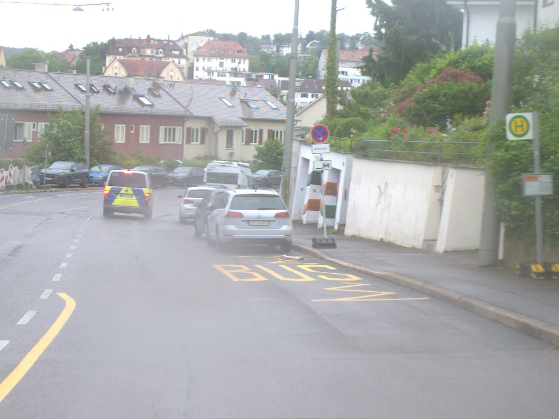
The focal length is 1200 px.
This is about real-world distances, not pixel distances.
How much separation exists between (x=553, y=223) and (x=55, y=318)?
862 centimetres

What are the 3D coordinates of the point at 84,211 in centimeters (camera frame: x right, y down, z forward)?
(-757, 6, 4661)

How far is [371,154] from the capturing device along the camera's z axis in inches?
1340

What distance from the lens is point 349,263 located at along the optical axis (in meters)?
23.4

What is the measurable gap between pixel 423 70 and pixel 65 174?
25.8m

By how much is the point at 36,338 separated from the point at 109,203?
34.7 meters

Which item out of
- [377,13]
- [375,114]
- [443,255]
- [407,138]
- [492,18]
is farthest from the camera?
[377,13]

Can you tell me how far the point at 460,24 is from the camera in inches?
2465

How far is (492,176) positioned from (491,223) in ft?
3.26

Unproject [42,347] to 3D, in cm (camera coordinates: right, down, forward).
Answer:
(-232, 134, 1172)

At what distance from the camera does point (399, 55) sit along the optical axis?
202ft

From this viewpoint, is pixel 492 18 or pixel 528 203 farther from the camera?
pixel 492 18

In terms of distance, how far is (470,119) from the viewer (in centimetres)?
3181

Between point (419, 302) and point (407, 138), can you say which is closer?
point (419, 302)

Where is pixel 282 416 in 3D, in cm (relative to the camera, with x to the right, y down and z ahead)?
(2, 142, 828)

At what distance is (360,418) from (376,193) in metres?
25.0

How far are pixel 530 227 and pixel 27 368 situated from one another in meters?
11.8

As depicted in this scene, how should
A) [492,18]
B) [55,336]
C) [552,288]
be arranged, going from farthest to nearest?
[492,18] > [552,288] > [55,336]

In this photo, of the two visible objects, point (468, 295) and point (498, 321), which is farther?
point (468, 295)

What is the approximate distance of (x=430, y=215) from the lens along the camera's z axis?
27206 millimetres

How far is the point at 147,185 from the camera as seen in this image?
47043 mm

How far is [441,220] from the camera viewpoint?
26688mm

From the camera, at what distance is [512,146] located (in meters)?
20.6
